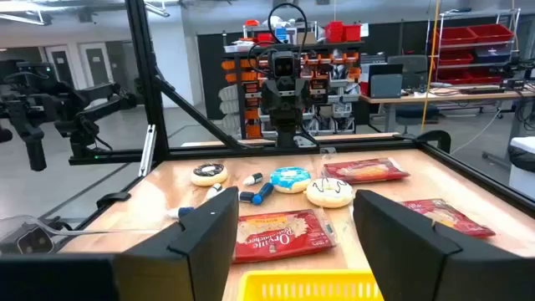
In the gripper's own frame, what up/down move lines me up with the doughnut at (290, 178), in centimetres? down by 18.4 centimeters
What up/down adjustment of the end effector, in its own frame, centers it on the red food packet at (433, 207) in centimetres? down by 17.6 centimeters
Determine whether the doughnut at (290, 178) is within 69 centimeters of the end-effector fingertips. yes
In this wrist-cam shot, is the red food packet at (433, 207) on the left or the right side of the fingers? right
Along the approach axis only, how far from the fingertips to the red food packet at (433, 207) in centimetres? around 27.2 centimeters
